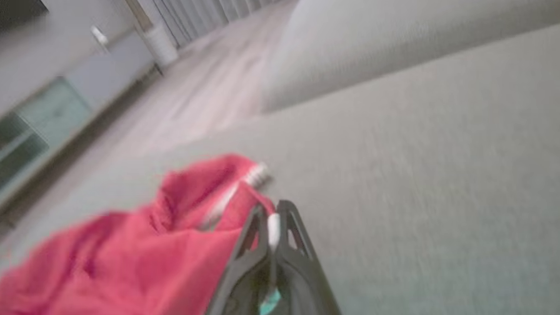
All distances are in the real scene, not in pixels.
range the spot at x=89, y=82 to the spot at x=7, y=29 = 0.6 meters
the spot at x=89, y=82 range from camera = 2.4 meters
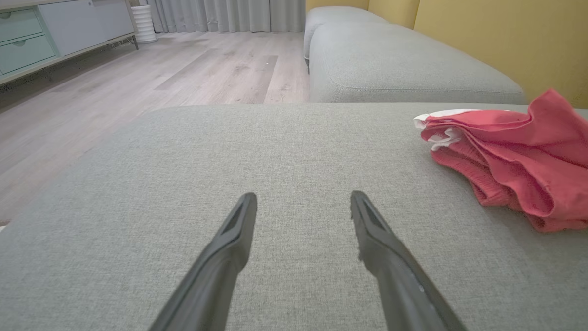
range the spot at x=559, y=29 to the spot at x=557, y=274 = 0.8 meters
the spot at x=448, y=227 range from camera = 0.2 meters
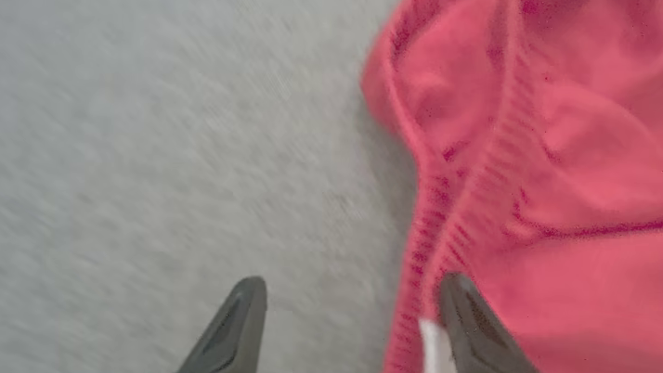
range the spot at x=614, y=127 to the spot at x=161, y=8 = 0.2 meters
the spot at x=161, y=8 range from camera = 0.2 meters
